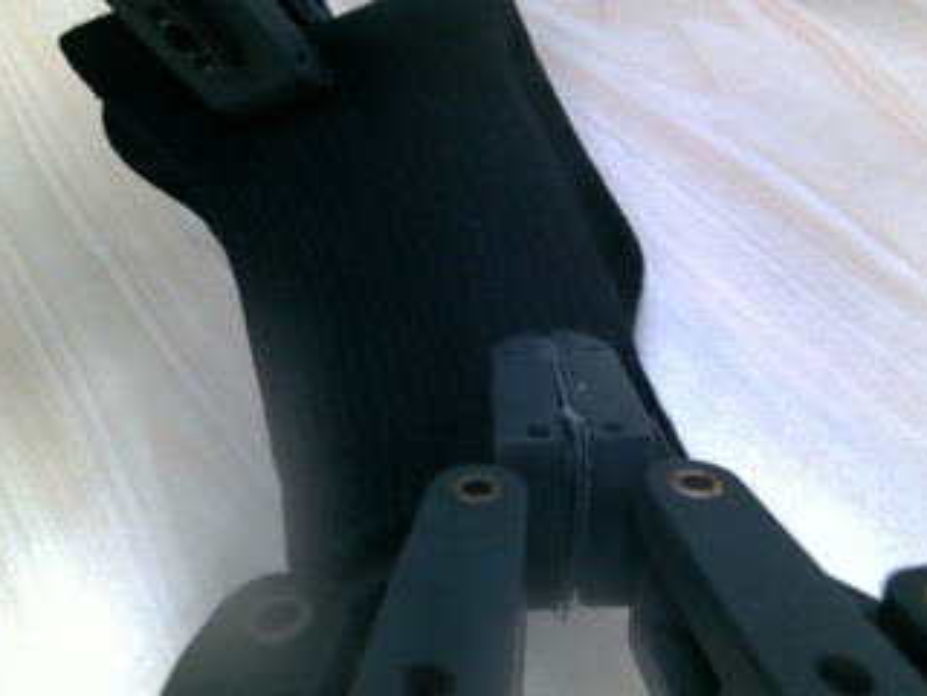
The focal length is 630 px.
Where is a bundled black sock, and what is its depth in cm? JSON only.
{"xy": [404, 207], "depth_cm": 11.7}
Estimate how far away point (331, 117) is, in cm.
13.3
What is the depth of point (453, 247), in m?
0.11
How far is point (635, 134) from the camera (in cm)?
16.4
